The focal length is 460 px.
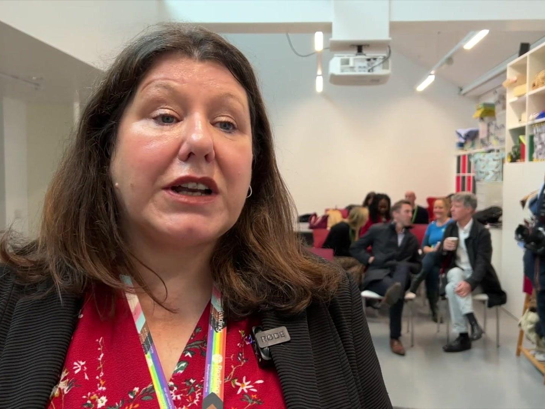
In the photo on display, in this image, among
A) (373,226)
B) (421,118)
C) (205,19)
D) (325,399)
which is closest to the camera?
(325,399)

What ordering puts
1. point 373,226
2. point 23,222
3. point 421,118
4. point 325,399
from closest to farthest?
1. point 325,399
2. point 23,222
3. point 373,226
4. point 421,118

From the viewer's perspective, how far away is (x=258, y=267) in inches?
39.7

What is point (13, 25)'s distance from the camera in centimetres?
219

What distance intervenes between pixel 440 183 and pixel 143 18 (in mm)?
6769

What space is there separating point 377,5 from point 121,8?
1.94m

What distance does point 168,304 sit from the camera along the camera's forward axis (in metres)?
0.93

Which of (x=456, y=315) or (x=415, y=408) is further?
(x=456, y=315)

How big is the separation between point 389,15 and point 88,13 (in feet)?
7.28

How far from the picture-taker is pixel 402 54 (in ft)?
28.6

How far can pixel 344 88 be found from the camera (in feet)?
29.0

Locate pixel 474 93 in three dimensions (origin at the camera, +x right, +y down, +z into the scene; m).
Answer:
(3.67, -2.02, 8.23)

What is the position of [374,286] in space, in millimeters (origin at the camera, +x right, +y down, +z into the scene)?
(909, 729, 4055)

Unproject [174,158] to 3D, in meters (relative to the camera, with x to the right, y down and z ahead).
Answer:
(-0.17, -0.08, 0.82)

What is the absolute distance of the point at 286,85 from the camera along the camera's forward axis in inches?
350

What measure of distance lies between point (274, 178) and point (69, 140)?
1.52 feet

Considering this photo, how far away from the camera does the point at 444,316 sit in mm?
4756

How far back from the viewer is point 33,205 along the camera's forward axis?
13.6ft

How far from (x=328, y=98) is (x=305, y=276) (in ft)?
27.0

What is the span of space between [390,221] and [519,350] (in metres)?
1.75

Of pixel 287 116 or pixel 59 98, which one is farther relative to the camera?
pixel 287 116

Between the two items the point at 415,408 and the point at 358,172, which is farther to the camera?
the point at 358,172

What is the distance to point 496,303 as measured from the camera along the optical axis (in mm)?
3842
